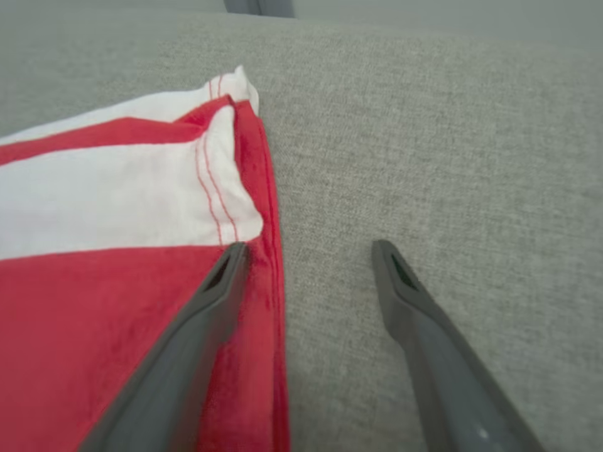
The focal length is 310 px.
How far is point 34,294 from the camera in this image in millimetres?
109

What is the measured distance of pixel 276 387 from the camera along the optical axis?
0.284 feet

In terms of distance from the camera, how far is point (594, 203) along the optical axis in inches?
4.14

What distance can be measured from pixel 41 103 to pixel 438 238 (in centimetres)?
19.5

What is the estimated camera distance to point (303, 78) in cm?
14.4

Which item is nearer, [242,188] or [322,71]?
[242,188]

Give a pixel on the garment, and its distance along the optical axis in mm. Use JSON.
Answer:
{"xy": [53, 251], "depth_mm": 115}

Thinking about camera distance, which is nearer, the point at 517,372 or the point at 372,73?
the point at 517,372

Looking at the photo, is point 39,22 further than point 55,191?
Yes

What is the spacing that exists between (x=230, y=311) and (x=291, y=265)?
2.7 centimetres

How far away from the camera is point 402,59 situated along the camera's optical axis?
0.15 meters

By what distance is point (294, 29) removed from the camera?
0.17m

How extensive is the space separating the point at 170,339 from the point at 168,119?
99 mm

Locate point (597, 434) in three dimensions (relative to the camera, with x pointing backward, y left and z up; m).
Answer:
(-0.079, -0.079, -0.056)

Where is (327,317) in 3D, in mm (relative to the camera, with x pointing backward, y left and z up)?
(-96, -8, -29)

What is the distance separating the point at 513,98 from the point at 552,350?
0.328 feet

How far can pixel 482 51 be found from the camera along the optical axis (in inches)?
5.67

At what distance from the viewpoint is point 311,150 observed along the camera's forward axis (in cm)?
12.4
